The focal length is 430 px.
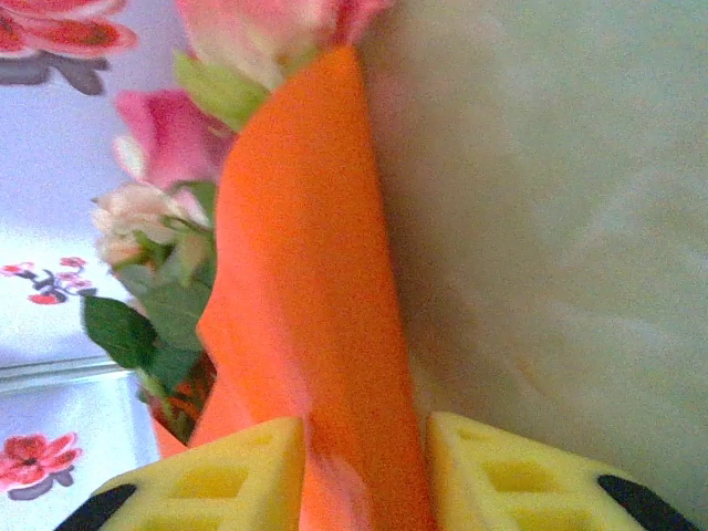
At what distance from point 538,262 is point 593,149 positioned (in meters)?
0.02

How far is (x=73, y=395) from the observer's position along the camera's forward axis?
0.65 metres

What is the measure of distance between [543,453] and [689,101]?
59 mm

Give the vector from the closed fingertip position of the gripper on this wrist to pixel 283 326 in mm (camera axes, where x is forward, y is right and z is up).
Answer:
(5, -18, 23)

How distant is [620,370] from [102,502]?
8.3 centimetres

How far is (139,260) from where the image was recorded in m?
0.20

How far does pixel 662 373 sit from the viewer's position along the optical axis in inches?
2.62

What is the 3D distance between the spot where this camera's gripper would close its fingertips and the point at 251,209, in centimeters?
5.7

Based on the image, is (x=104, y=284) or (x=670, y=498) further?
(x=104, y=284)

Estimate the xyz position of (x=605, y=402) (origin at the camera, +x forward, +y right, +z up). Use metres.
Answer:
(0.075, 0.044, -0.024)

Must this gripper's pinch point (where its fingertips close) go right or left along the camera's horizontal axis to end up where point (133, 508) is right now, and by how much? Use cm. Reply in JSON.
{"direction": "left", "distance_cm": 3.3}

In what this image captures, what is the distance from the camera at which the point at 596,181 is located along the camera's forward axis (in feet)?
0.24

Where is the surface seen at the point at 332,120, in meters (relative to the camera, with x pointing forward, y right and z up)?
(0.087, -0.005, 0.030)

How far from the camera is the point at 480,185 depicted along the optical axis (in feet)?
0.31

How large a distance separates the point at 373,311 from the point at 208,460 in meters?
0.04

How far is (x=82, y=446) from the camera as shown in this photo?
0.63 m

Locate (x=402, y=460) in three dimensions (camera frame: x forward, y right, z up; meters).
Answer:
(0.082, 0.009, -0.037)

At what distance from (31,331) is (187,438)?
454 millimetres

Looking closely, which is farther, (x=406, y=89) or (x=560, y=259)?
(x=406, y=89)

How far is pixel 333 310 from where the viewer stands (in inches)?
3.37

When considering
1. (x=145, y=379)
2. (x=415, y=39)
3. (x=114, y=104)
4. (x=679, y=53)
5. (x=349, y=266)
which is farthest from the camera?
(x=114, y=104)

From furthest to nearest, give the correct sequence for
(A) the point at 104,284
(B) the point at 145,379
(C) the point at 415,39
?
1. (A) the point at 104,284
2. (B) the point at 145,379
3. (C) the point at 415,39

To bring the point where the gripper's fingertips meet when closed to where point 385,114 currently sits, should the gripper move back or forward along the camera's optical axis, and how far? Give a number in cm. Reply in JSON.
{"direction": "forward", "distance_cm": 2.7}

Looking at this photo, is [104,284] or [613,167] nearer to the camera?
[613,167]

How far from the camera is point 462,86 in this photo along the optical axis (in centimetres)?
9.8

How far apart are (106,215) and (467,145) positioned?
0.580 feet

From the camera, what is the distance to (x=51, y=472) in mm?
603
